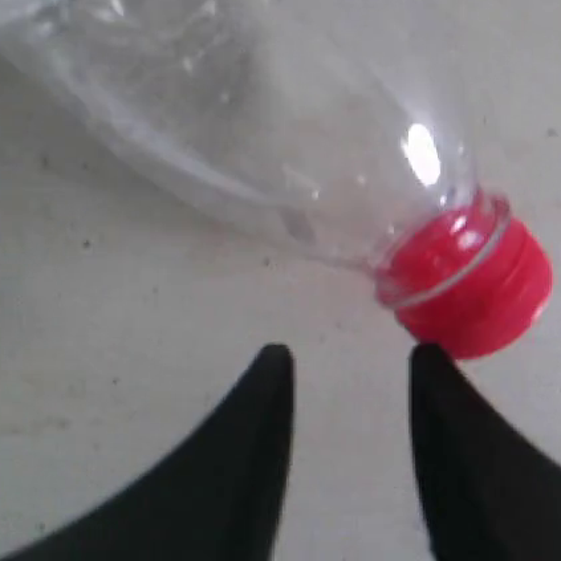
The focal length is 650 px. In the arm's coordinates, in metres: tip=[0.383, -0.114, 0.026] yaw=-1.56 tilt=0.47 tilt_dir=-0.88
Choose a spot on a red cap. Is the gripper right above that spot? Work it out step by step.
Red cap: at (475, 268)
Spot straight below the gripper: (368, 399)
Error right in the image ~ 0.017 m
Error up in the image ~ 0.025 m
Image right, in the arm's axes = (cos(yaw), sin(yaw)) = (cos(-1.56), sin(-1.56)) = (0.011, -1.000)
Image up, in the arm's axes = (-sin(yaw), cos(yaw)) = (1.000, 0.011)
Move = error right * image right + error up * image up = 0.017 * (0.011, -1.000) + 0.025 * (1.000, 0.011) = (0.025, -0.017) m
New position = tip + move = (0.383, -0.114) + (0.025, -0.017) = (0.408, -0.131) m
Distance to move = sqrt(0.025**2 + (-0.017)**2) = 0.030 m
Lined up (within 0.02 m)? 0.030 >= 0.02, so no
